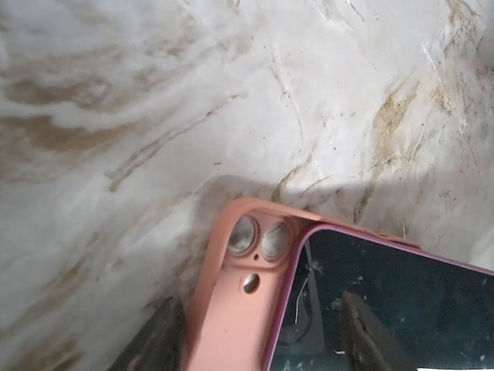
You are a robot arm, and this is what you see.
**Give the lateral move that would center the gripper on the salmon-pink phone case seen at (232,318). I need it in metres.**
0.010 m left

